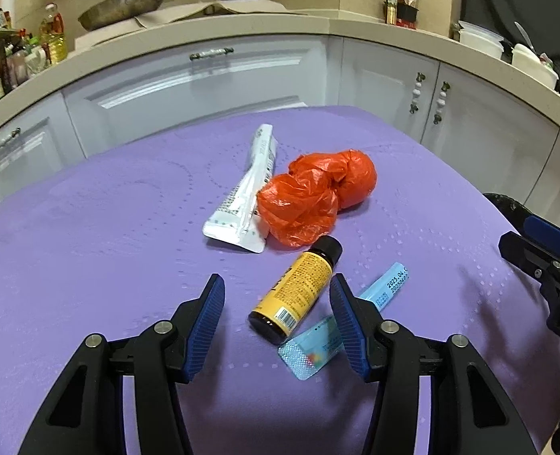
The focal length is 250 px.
Question: Which one is closer to the lens, point 360,191 or point 348,409, in this image?
Answer: Point 348,409

Question: the depth at point 166,198?
Answer: 21.2 cm

Question: What's the distance to point 475,123 from the camera position?
Answer: 41.8 cm

Question: Quick one: depth of point 484,258?
Answer: 15.8 cm

Question: Of point 262,74 and point 182,407, which lies nearer to the camera?
Answer: Point 182,407

